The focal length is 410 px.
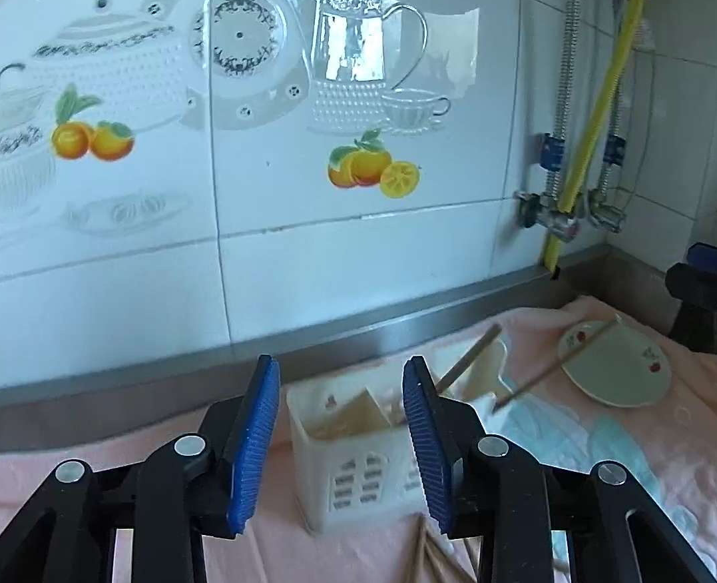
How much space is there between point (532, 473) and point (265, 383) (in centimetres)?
7.4

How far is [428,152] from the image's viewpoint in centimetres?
38.2

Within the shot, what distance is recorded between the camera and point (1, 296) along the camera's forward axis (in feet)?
0.795

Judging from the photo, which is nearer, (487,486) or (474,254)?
(487,486)

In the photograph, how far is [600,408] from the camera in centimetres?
45.7

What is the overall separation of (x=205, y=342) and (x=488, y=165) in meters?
0.351

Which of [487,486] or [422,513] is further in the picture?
[422,513]

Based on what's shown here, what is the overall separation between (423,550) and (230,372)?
0.238 metres

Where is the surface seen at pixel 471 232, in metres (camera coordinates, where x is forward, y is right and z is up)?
(0.461, 0.131, 0.068)

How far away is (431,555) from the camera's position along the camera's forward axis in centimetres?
30.2

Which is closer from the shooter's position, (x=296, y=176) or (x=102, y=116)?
(x=102, y=116)

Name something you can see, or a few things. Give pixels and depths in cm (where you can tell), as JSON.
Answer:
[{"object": "pink towel", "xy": [6, 498]}, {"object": "small plate", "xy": [616, 367], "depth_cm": 50.7}, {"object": "white slotted utensil basket", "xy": [356, 474], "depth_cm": 27.7}]

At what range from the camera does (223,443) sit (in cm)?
8.2

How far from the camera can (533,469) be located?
0.067 m

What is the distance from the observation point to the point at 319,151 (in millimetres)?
328

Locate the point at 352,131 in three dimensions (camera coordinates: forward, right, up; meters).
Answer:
(0.334, -0.004, 0.137)

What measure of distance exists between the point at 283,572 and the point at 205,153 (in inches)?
13.59

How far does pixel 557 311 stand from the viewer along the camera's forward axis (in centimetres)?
55.9
